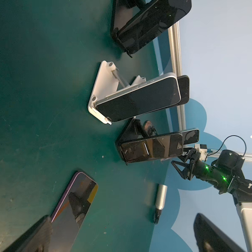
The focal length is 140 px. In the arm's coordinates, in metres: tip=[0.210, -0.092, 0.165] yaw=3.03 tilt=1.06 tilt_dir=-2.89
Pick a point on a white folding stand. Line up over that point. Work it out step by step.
White folding stand: at (99, 87)
Going straight down, the gripper lands at: (12, 174)
Offset right in the image ≈ 0.149 m
Offset up in the image ≈ 0.115 m
Image right, in the arm's axes = (cos(yaw), sin(yaw)) = (cos(3.03), sin(3.03)) = (-0.994, 0.111)
Image up, in the arm's axes = (-sin(yaw), cos(yaw)) = (-0.111, -0.994)
Move = offset right × image right + offset up × image up = 0.149 × (-0.994, 0.111) + 0.115 × (-0.111, -0.994) = (-0.161, -0.098) m
Goal = tip + move = (0.210, -0.092) + (-0.161, -0.098) = (0.049, -0.190) m
Length of the move = √((-0.161)² + (-0.098)²) = 0.188 m
Lined up already (within 0.02 m)? 0.188 ≥ 0.02, so no
